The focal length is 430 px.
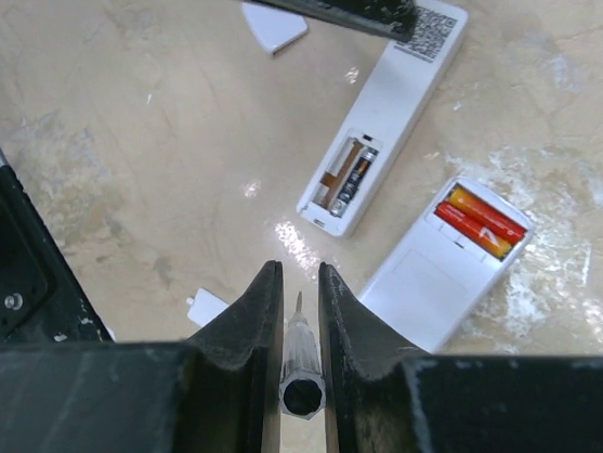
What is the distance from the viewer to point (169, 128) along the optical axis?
0.324 m

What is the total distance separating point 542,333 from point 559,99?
130 mm

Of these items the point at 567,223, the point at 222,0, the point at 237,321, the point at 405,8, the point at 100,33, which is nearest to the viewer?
the point at 237,321

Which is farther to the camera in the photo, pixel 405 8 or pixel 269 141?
pixel 269 141

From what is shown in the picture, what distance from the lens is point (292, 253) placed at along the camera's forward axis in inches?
11.11

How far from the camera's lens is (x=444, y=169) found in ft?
0.829

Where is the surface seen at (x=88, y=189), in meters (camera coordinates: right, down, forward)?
(-0.174, -0.031, 0.348)

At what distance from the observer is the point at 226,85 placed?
309 millimetres

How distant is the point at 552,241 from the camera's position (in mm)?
230

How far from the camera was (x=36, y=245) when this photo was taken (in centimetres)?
35.6

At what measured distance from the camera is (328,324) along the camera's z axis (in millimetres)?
92

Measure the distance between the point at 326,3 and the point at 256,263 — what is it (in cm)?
18.0

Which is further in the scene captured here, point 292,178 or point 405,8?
point 292,178

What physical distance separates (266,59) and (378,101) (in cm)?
9.8

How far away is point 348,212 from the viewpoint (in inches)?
9.86

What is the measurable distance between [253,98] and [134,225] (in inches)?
5.26

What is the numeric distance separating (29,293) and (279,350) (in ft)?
1.061

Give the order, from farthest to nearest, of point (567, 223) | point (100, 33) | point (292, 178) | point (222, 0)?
1. point (100, 33)
2. point (222, 0)
3. point (292, 178)
4. point (567, 223)

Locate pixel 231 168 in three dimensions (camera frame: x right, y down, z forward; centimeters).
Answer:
(-5.0, -4.1, 30.3)

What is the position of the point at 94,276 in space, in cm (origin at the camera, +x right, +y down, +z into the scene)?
(-16.4, 4.0, 33.8)

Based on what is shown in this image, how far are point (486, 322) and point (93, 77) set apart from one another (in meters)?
0.352

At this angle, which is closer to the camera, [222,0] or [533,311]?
[533,311]

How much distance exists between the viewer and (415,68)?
242 millimetres
